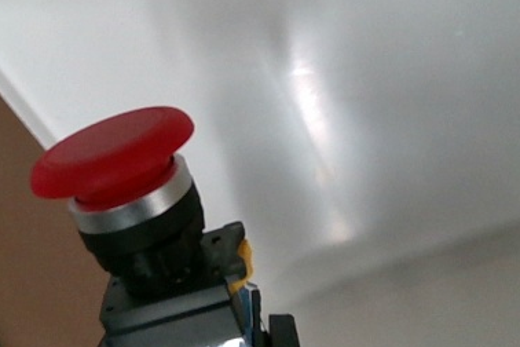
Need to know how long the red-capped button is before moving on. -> 3.7 centimetres.
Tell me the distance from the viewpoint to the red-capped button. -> 11.2 centimetres.
